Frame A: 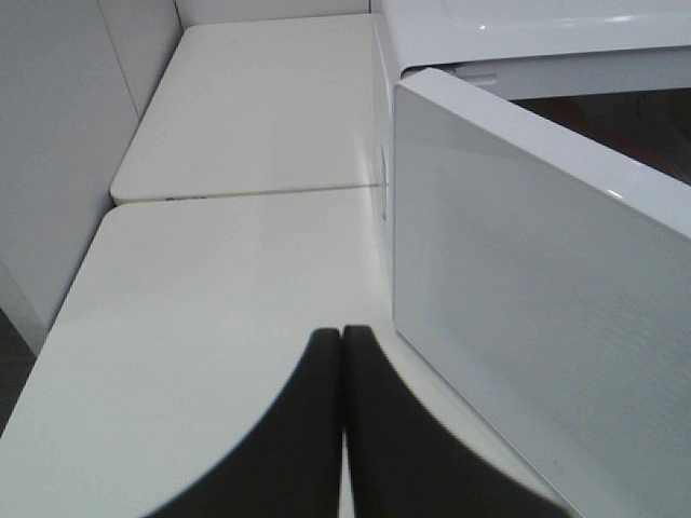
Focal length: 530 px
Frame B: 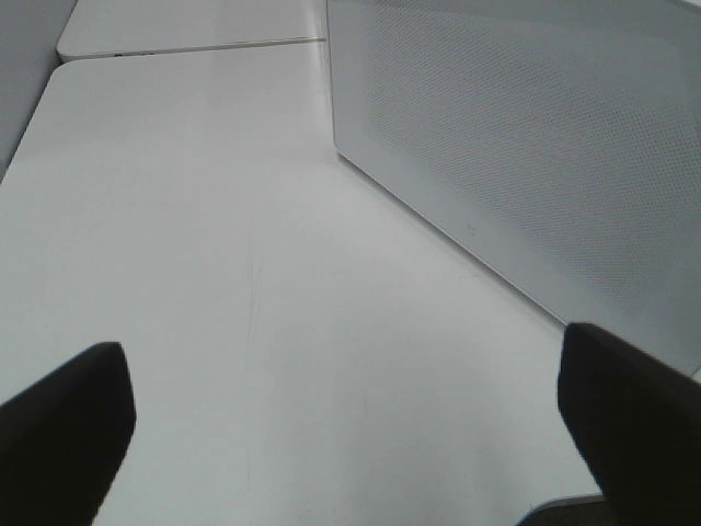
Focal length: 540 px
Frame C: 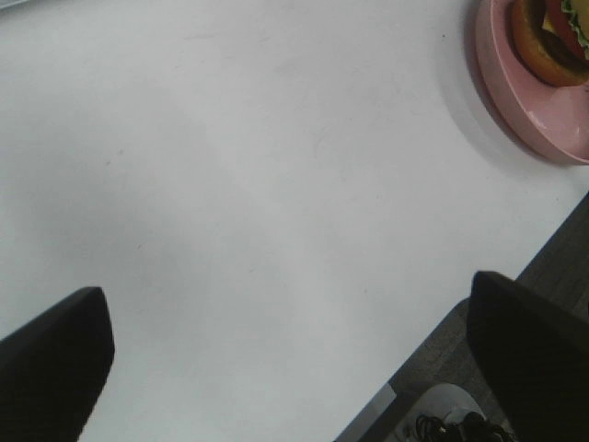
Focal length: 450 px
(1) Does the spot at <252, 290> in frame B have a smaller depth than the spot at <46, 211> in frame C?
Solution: No
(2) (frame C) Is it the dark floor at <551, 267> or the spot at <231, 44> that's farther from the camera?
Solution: dark floor at <551, 267>
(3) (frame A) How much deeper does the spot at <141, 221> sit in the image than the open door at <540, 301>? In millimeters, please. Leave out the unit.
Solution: 366
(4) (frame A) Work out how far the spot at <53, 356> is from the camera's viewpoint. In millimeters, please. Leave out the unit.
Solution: 524
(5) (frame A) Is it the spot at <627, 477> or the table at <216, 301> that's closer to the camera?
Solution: spot at <627, 477>
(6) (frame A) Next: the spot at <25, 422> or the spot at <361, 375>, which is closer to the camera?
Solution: spot at <361, 375>
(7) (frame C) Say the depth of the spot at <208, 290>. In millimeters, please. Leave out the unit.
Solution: 276
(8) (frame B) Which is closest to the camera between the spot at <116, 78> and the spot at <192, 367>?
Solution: spot at <192, 367>
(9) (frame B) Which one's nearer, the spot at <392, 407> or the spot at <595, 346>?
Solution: spot at <595, 346>
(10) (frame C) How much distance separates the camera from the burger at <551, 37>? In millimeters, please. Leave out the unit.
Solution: 450
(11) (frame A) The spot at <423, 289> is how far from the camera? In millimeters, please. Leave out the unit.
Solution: 429
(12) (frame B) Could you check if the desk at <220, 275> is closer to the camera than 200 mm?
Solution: No
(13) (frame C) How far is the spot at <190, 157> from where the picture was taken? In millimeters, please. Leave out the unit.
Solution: 294
